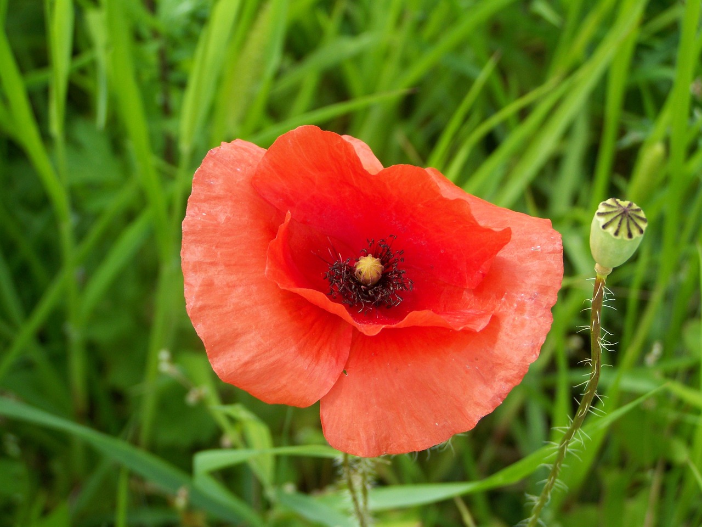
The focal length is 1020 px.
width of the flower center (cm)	1.6
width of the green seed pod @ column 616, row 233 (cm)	0.9
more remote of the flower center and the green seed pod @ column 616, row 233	flower center
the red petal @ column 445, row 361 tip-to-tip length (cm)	5.6
